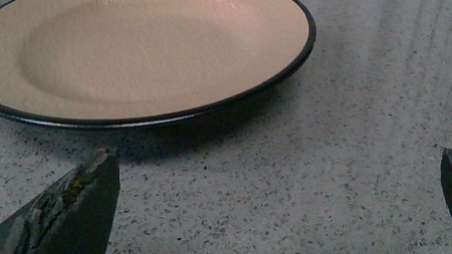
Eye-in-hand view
### What is the depth gap between the gripper fingertips and the plate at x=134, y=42, along the approach direction only (cm)? Round it.
20 cm

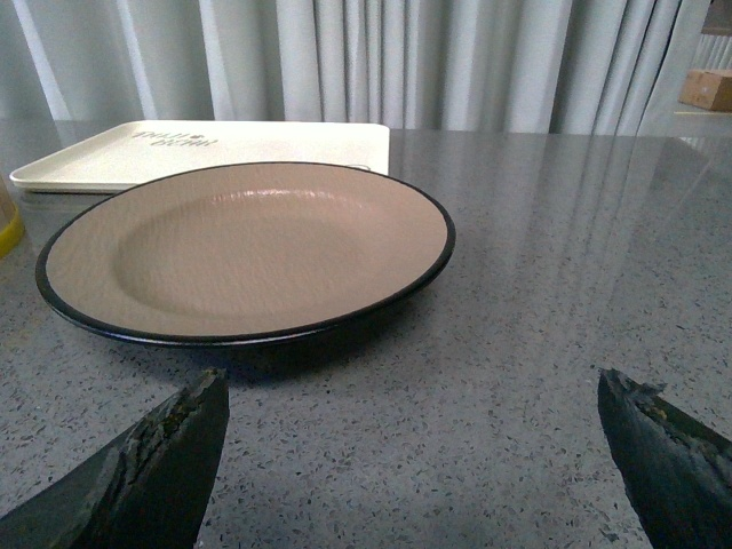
### What is the depth gap between the gripper fingertips and the plate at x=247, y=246, along the approach direction only (cm)? Round it.
20 cm

